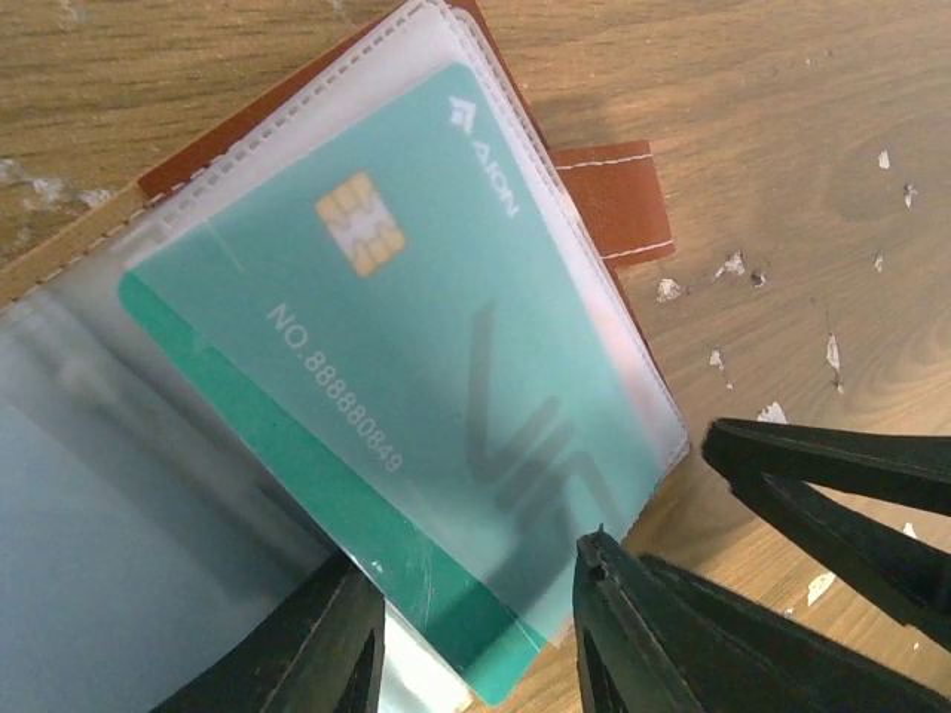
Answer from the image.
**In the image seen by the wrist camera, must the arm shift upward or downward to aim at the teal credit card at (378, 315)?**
Up.

